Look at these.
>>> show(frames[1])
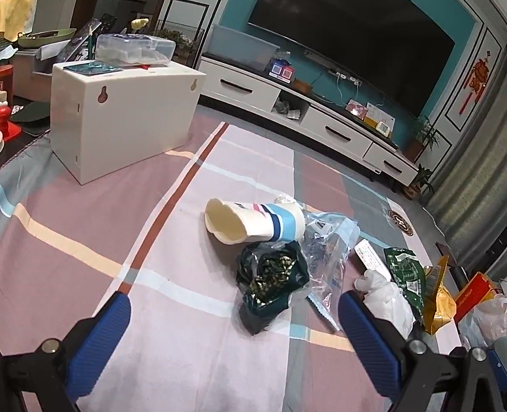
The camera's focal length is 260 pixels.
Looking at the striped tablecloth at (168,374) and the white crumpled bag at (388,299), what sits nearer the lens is the striped tablecloth.
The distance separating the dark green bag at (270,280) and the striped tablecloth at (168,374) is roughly 10.5 centimetres.
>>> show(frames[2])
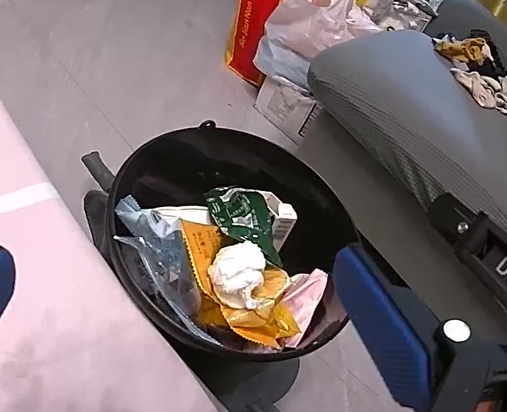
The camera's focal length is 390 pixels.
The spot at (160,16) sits 132.0 centimetres from the camera.
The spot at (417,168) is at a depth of 64.8 centimetres.
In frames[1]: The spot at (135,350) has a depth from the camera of 14.3 centimetres.
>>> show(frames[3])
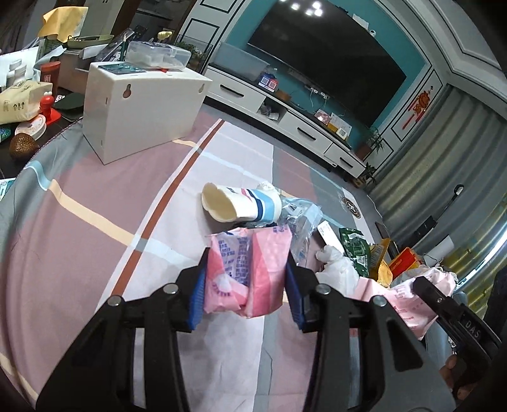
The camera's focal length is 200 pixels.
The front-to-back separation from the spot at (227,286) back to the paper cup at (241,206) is 10.8 centimetres.
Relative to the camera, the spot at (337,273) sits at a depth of 22.0 centimetres.
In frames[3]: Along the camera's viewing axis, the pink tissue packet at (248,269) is 9.9 centimetres out.
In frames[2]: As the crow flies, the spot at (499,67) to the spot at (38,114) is 137.0 centimetres.
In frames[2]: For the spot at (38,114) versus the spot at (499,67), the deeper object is the spot at (499,67).
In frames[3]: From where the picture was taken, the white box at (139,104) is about 19.1 centimetres away.
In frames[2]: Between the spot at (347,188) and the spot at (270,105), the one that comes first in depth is the spot at (347,188).
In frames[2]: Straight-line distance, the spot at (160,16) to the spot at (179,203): 120.6 centimetres.
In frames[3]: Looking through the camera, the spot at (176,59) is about 21.0 centimetres away.
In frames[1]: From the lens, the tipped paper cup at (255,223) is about 21.4 centimetres away.
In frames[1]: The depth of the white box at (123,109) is 22.6 centimetres.
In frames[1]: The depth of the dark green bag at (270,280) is 19.4 centimetres.
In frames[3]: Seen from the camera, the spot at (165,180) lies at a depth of 24.6 centimetres.
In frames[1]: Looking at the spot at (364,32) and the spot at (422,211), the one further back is the spot at (422,211).
